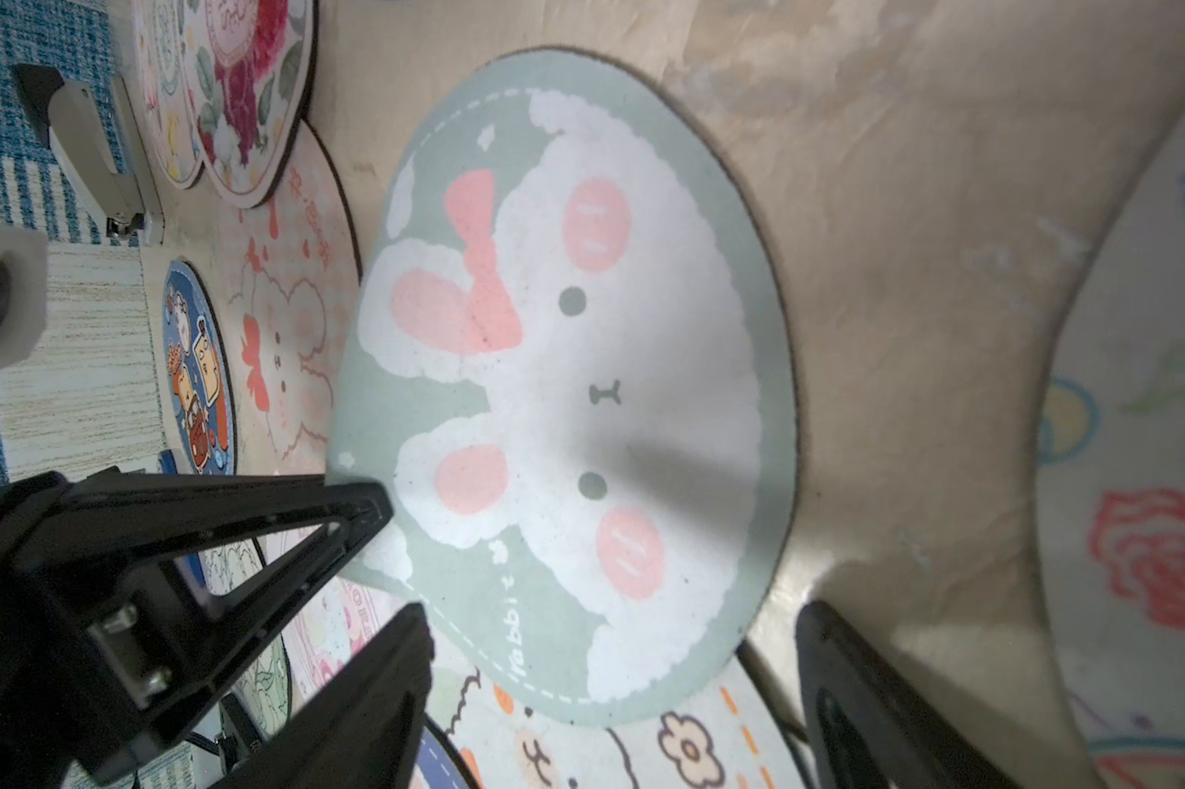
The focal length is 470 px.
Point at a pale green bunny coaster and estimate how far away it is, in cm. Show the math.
Pixel: (565, 380)
Opposite edges: (503, 686), (654, 95)
Size in pixels = sqrt((654 - 503)^2 + (686 - 95)^2) = 610 px
True size: about 17.2 cm
Distance = focal length * true size / size in pixels = 470 * 17.2 / 610 = 13.3 cm
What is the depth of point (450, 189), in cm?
14.5
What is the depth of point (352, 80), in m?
0.18
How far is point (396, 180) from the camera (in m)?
0.16
